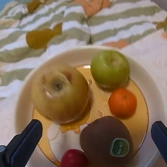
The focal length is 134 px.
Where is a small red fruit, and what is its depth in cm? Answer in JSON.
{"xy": [73, 163], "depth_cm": 12.1}
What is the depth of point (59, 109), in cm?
13.1
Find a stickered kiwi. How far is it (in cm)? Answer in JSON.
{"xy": [106, 141], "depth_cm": 11.2}
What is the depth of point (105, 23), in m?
0.599
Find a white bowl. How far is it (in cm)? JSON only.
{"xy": [154, 89], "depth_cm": 16.6}
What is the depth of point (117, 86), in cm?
17.4
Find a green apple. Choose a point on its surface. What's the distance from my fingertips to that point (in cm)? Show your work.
Where the fingertips would meet: pixel (97, 118), depth ≈ 13.1 cm
Green apple: pixel (110, 69), depth ≈ 15.9 cm
Forward = object depth - fingertip depth = 15.9 - 13.1 = 2.8 cm
Right of the fingertips ≈ 1.6 cm
Down from the fingertips ≈ -5.2 cm
Distance = √(forward² + right² + down²) = √(2.8² + 1.6² + (-5.2)²) = 6.1 cm
